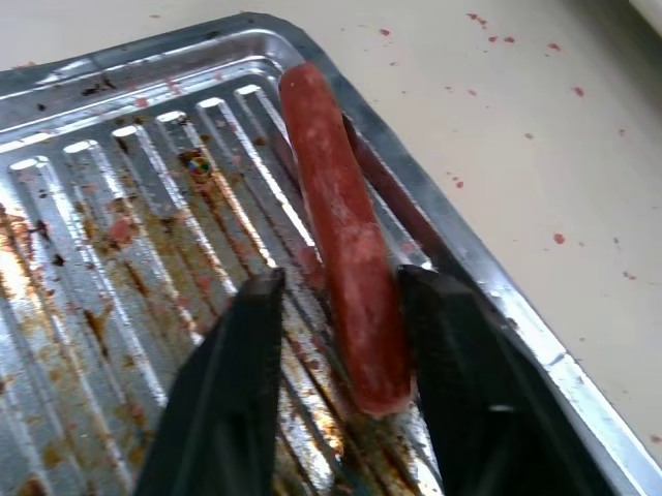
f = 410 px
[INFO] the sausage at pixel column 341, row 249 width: 1.6 cm.
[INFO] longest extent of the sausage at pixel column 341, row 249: 9.5 cm.
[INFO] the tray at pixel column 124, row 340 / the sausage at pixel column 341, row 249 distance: 5.5 cm.
